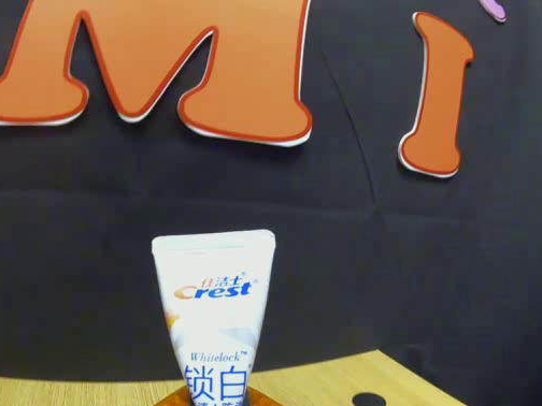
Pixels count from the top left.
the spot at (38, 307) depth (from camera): 32.1 cm.
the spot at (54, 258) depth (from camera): 32.2 cm.
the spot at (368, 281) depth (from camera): 53.0 cm.
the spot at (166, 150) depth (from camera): 35.8 cm.
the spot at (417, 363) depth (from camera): 67.8 cm.
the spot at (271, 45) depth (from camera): 37.2 cm.
